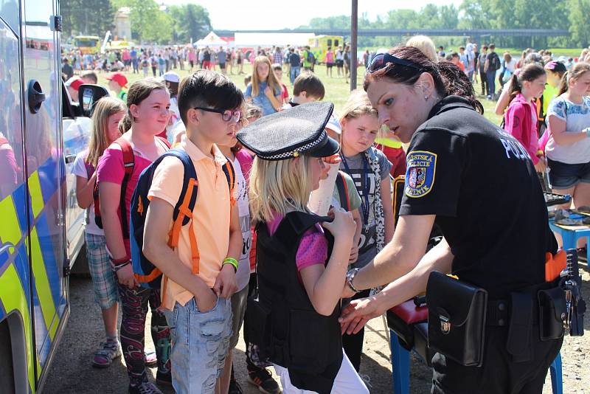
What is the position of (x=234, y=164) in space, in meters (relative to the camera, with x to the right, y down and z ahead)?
(-0.35, -0.19, 3.49)

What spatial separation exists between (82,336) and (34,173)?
7.30ft

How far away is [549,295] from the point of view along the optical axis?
2029mm

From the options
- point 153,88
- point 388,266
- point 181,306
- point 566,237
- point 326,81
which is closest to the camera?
point 388,266

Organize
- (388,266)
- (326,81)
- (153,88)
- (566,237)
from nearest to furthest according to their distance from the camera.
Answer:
1. (388,266)
2. (153,88)
3. (566,237)
4. (326,81)

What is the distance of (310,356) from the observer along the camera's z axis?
227cm

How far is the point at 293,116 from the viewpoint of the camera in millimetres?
2412

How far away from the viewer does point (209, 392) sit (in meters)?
2.60

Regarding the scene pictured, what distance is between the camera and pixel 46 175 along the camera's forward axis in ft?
9.84

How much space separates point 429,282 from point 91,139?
250 cm

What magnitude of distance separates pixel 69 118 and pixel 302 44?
6229cm

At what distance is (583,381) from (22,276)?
11.6 ft

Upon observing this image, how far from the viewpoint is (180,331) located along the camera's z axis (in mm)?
2578

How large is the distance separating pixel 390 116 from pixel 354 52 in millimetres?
4933

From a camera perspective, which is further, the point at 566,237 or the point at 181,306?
the point at 566,237

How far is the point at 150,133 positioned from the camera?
327 centimetres

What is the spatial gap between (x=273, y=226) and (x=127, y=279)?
1.31 metres

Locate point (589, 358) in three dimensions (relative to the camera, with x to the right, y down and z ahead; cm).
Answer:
(211, 116, 429)

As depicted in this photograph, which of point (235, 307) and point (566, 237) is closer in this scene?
point (235, 307)

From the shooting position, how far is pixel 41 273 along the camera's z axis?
2736 mm

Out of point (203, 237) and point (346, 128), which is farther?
point (346, 128)

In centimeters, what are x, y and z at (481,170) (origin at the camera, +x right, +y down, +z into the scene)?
(62, -9, 199)

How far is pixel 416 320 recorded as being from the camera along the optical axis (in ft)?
10.1
